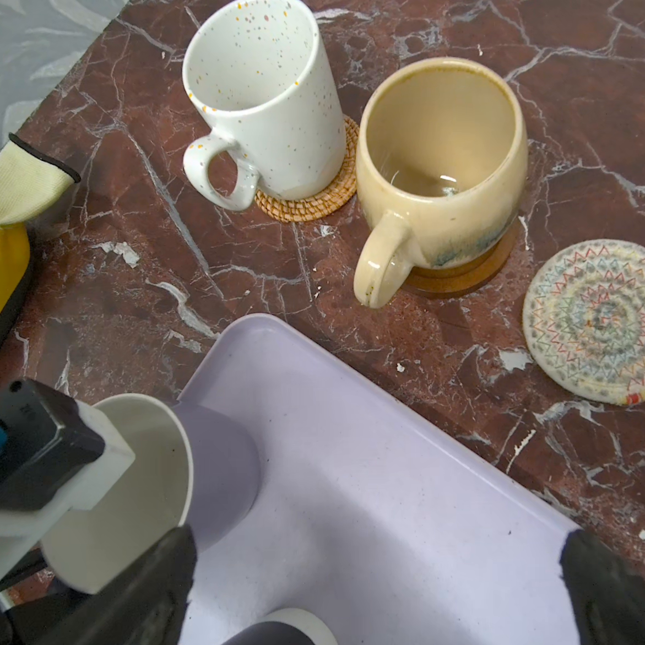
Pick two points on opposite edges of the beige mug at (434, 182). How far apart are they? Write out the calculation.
Actual span: about 9.0 cm
Edge pixels: (357, 181), (523, 185)
Apparent span = sqrt((523 - 357)^2 + (185 - 181)^2) = 166 px
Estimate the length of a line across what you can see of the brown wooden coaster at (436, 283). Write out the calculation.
Actual span: about 7.6 cm
Edge pixels: (415, 292), (513, 246)
Apparent span = sqrt((513 - 415)^2 + (292 - 246)^2) = 108 px
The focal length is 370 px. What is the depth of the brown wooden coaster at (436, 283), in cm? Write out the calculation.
Distance = focal length * actual span / apparent span = 370 * 7.6 / 108 = 26.0 cm
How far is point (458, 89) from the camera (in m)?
0.216
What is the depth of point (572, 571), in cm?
9.0
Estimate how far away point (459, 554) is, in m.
0.227
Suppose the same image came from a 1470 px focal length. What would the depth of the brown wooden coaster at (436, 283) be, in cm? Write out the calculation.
Distance = focal length * actual span / apparent span = 1470 * 7.6 / 108 = 103.4 cm
